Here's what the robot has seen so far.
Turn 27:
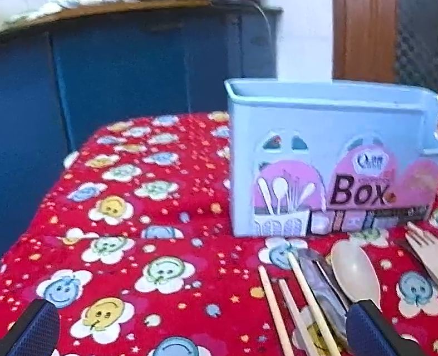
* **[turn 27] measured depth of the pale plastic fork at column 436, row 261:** 7.8 in.
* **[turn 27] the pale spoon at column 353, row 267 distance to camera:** 8.1 in.
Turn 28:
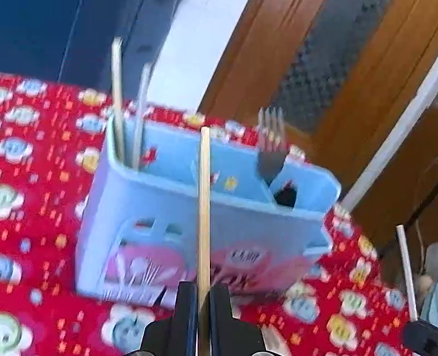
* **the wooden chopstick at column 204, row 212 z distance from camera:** 5.4 in.
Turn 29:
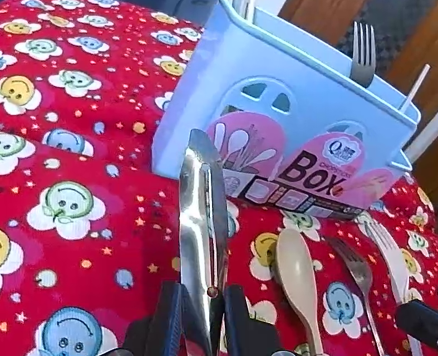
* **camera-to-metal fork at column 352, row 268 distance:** 8.4 in.
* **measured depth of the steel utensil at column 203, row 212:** 5.3 in.
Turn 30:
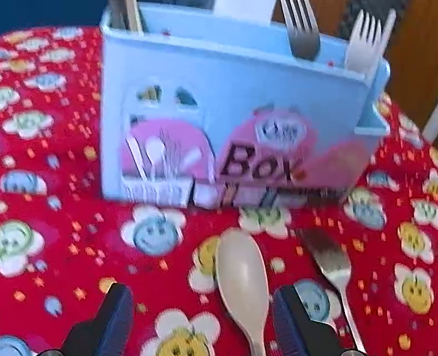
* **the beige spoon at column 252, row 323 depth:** 6.0 in.
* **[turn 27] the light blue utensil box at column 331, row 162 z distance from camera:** 9.3 in.
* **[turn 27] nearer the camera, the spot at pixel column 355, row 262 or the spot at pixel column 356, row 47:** The spot at pixel column 355, row 262.
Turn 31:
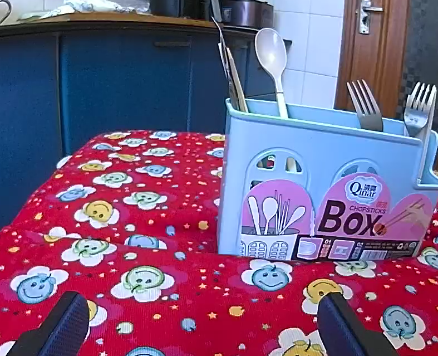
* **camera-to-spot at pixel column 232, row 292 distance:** 8.4 in.
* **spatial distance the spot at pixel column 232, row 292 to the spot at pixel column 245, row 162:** 3.4 in.
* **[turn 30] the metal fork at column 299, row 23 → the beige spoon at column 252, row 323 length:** 7.4 in.
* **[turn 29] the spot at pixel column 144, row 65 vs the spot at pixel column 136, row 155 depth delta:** 2.7 in.
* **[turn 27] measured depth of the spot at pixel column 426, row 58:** 49.9 in.
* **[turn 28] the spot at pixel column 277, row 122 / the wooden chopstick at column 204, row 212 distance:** 5.6 in.
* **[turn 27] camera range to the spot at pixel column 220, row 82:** 48.1 in.
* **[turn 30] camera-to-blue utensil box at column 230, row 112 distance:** 7.0 in.
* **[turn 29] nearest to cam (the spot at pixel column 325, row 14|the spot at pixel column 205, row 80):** The spot at pixel column 205, row 80.
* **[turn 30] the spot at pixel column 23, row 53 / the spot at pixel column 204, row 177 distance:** 12.0 in.
